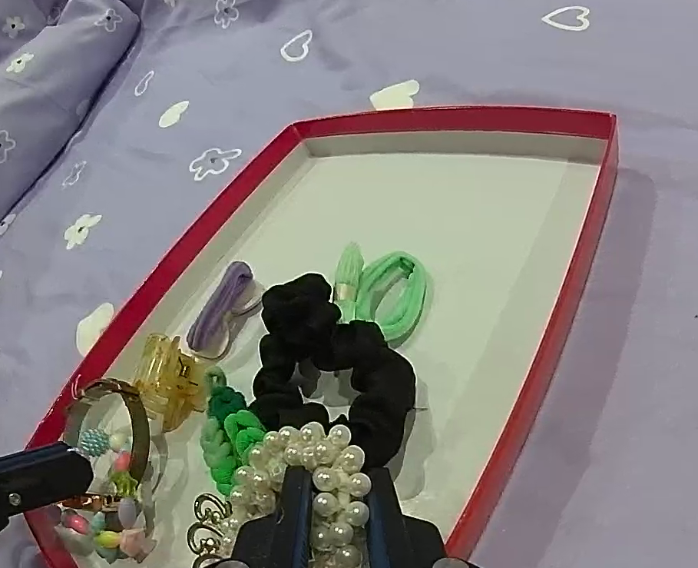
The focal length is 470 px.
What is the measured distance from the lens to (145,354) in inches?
8.12

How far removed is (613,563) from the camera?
10.0cm

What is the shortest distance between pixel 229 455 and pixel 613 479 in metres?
0.125

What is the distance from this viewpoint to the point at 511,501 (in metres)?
0.124

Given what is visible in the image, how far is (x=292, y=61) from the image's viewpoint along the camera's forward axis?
397 mm

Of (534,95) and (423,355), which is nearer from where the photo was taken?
(423,355)

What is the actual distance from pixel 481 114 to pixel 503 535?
0.200m

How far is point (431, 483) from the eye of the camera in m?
0.138

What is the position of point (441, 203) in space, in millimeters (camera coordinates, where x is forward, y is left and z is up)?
(231, -46, 41)

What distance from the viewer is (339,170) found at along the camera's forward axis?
0.953 ft

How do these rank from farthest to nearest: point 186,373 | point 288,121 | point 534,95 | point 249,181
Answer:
1. point 288,121
2. point 249,181
3. point 534,95
4. point 186,373

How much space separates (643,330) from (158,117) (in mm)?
474

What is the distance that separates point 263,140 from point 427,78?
0.127 meters

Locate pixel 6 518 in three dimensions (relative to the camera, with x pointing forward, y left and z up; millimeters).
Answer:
(126, 129, -83)

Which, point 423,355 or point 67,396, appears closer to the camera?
point 423,355

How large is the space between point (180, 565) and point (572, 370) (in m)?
0.159

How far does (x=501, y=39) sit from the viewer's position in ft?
0.965

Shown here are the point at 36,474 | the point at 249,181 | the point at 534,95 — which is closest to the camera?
the point at 36,474

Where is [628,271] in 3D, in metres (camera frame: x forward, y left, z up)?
(0.164, -0.110, 0.009)

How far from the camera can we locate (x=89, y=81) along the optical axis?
564mm

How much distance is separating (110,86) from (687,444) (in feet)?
2.402

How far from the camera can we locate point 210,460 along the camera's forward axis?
15.1 centimetres
